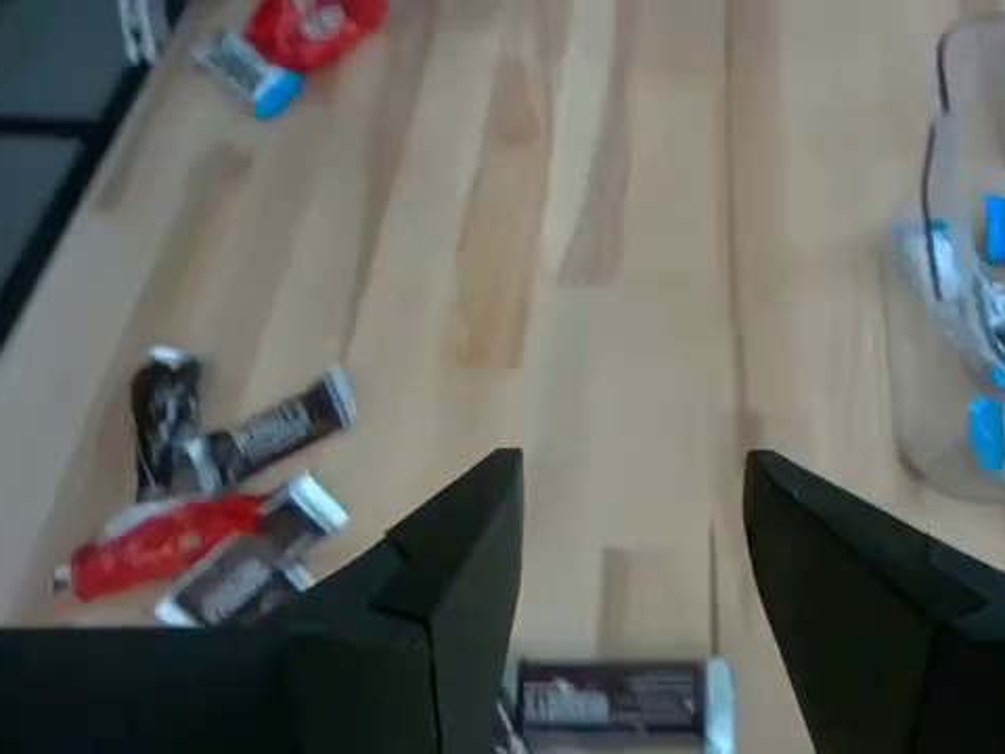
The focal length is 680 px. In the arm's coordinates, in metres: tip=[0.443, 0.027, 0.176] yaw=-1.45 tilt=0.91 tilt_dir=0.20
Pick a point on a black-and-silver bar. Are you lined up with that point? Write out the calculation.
Black-and-silver bar: at (612, 698)
Spot straight below the gripper: (663, 656)
Gap right in the picture ≈ -0.019 m
Gap up in the picture ≈ -0.015 m
Picture right, in the arm's axes = (cos(yaw), sin(yaw)) = (cos(-1.45), sin(-1.45)) = (0.121, -0.993)
Picture up, in the arm's axes = (-sin(yaw), cos(yaw)) = (0.993, 0.121)
Move = gap right · picture right + gap up · picture up = -0.019 · (0.121, -0.993) + (-0.015) · (0.993, 0.121) = (-0.017, 0.017) m
New position = tip + move = (0.443, 0.027) + (-0.017, 0.017) = (0.426, 0.044) m
Distance to move = √((-0.017)² + 0.017²) = 0.024 m
Lined up (within 0.02 m)? 0.024 ≥ 0.02, so no
